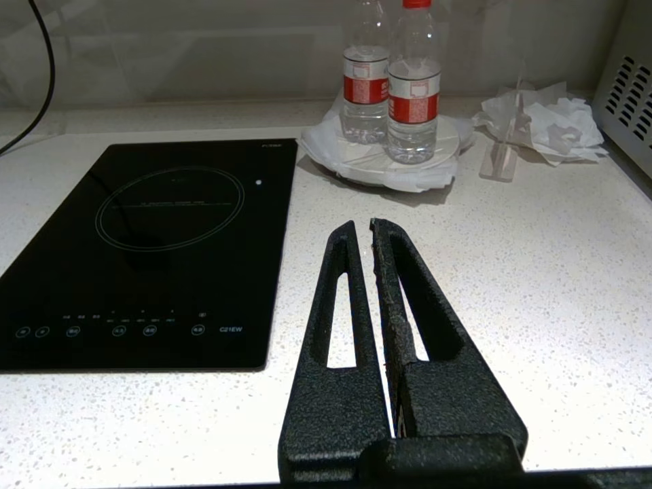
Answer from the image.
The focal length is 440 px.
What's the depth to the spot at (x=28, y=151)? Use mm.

707

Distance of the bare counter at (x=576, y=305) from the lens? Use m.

0.416

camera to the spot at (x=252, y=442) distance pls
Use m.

0.330

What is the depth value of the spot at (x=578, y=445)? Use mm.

316

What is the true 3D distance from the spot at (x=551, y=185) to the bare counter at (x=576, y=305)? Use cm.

21.6

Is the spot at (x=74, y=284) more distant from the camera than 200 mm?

Yes

